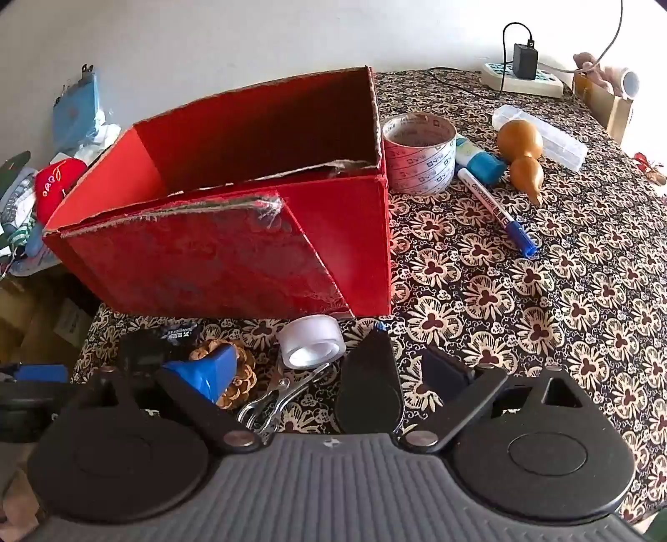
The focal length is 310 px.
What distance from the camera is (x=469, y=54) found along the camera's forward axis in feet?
1.666

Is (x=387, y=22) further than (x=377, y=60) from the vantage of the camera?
No

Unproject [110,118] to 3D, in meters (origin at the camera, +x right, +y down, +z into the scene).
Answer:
(-0.642, -0.445, 0.642)

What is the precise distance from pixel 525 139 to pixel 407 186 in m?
0.155

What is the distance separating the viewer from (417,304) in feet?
0.777

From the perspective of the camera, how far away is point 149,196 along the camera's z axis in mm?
338

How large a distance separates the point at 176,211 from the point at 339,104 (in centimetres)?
20.6

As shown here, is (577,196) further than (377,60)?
No

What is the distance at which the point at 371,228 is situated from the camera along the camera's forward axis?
0.162m

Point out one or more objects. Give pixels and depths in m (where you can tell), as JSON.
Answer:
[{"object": "big printed tape roll", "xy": [419, 152], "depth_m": 0.269}, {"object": "clear tape roll", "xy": [313, 342]}, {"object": "clear case", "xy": [564, 149]}, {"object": "blue marker", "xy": [496, 211], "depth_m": 0.266}, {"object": "black loupe", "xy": [371, 392], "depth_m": 0.185}, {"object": "power strip", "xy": [520, 84], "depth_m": 0.420}]

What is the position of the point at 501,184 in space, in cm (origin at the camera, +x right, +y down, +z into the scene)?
(18.6, -9.8, 30.2)

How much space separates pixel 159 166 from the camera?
0.343m

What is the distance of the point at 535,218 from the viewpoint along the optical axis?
10.44 inches

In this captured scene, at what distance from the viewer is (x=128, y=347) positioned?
8.92 inches

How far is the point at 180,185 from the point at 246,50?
0.419 meters

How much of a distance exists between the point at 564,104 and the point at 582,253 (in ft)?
1.317

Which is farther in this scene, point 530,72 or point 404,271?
point 530,72

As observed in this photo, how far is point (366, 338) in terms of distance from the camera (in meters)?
0.215
